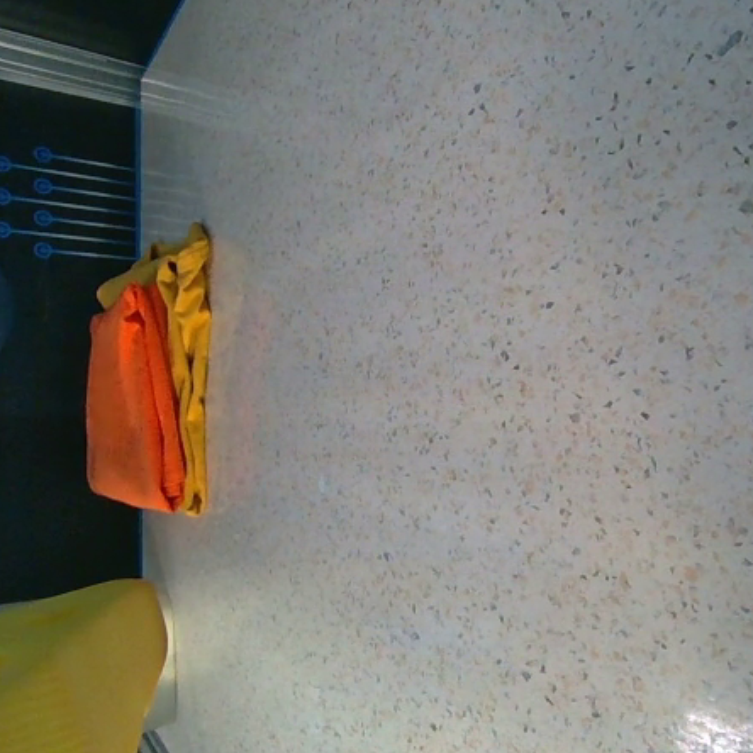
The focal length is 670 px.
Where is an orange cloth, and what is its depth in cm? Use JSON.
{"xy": [134, 435], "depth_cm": 55.1}
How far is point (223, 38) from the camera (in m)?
0.51
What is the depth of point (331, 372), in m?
0.35
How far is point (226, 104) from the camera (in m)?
0.50
